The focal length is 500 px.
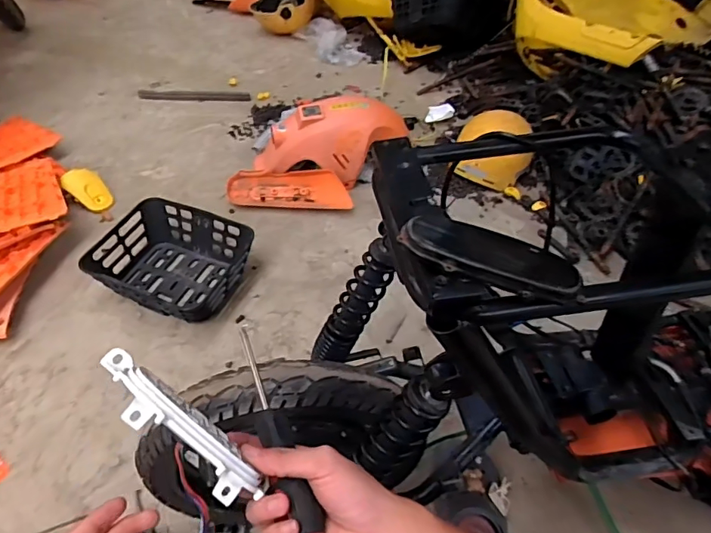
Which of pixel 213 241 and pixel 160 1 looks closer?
pixel 213 241

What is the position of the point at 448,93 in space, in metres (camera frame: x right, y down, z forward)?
(0.329, -0.623, 1.827)

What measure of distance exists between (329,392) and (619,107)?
1.276m

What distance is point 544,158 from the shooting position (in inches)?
57.95

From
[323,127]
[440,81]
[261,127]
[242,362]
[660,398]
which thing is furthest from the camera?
[440,81]

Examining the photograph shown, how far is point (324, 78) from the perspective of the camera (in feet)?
6.045

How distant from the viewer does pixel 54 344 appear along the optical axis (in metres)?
1.033

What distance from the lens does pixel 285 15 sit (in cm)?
199.4

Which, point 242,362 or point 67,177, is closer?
point 242,362

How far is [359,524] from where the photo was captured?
1.144 feet

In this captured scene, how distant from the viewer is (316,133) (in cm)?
131.0

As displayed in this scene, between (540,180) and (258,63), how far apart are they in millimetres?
1137

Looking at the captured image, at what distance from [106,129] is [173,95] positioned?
0.270 meters

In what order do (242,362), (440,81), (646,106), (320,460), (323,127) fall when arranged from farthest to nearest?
(440,81) > (646,106) > (323,127) > (242,362) > (320,460)

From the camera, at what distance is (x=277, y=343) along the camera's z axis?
3.482ft

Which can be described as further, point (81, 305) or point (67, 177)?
point (67, 177)

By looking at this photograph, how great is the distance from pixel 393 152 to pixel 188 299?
0.803 meters

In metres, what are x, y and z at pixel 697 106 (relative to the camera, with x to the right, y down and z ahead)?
(0.890, -0.421, 1.383)

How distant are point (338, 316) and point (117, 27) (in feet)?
7.162

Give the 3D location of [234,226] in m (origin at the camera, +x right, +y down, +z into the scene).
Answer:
(-0.285, -0.095, 1.153)

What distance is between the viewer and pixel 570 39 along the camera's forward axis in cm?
141.5

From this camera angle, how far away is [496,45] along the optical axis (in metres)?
1.827

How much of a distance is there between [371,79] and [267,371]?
154.5 cm
